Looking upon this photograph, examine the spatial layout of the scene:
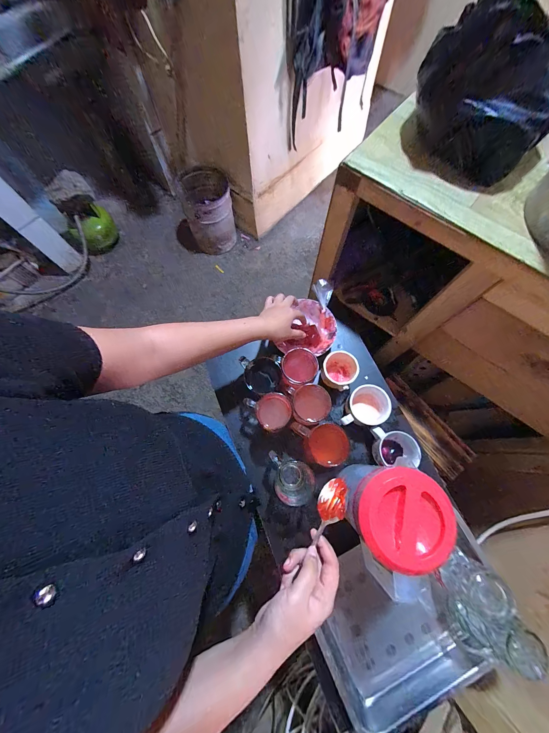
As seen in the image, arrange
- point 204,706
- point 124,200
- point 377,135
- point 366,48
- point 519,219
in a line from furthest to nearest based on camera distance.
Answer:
point 124,200 > point 366,48 > point 377,135 > point 519,219 > point 204,706

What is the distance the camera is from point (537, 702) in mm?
422

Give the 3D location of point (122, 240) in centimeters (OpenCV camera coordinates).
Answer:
(-91.9, -76.0, 156.2)

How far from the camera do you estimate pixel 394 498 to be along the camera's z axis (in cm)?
36.1

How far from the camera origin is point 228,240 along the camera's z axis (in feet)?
5.219

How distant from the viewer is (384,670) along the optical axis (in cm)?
47.3

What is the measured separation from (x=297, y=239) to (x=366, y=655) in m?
1.720

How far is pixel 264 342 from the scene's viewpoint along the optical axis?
668 mm

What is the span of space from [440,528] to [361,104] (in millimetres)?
2063

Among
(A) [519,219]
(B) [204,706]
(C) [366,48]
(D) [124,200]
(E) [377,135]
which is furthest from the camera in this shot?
(D) [124,200]

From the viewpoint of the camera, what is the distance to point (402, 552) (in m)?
0.333

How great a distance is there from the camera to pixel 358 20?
3.606 feet

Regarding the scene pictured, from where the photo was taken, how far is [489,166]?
43.8 centimetres

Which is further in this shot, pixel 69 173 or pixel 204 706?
pixel 69 173

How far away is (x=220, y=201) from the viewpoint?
1381 millimetres

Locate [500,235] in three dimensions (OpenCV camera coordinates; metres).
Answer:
(0.355, -0.205, 0.406)

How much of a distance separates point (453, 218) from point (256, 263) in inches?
53.17

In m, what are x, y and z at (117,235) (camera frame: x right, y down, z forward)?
(-0.949, -0.792, 1.566)

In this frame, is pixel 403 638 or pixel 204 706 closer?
pixel 204 706

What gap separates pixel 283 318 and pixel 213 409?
28.3 cm

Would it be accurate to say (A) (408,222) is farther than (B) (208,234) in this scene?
No

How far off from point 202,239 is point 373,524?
64.96 inches

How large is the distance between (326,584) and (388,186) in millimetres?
590
